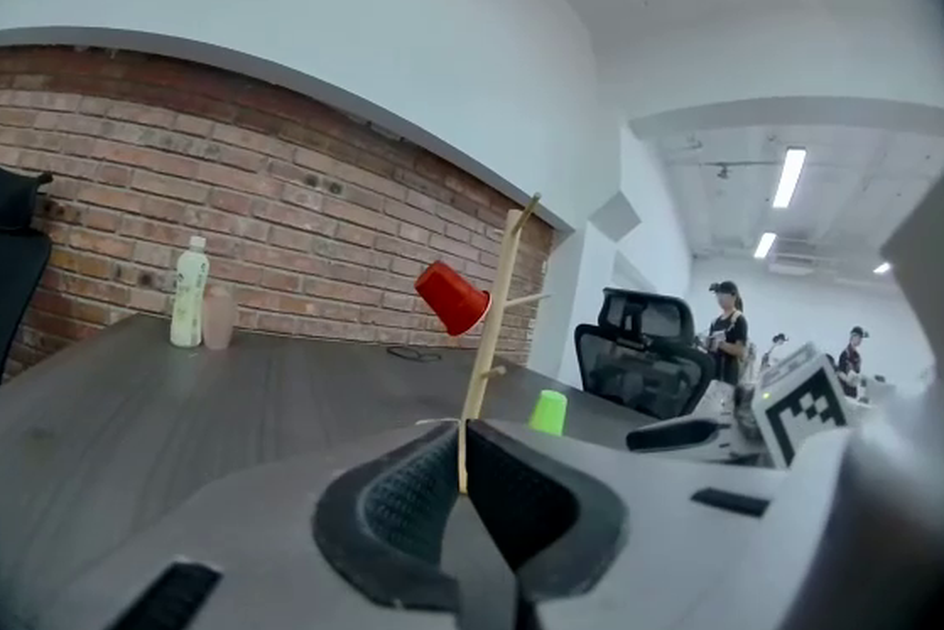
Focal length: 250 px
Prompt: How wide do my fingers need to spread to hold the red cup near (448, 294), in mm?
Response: Somewhere near 51mm.

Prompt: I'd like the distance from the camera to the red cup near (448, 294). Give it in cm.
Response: Somewhere near 28.6cm.

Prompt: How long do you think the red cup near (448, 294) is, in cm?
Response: close to 8.6cm

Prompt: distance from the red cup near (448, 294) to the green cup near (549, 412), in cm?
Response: Straight line: 28.7cm.

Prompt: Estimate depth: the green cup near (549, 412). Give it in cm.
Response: Roughly 39.6cm from the viewpoint.

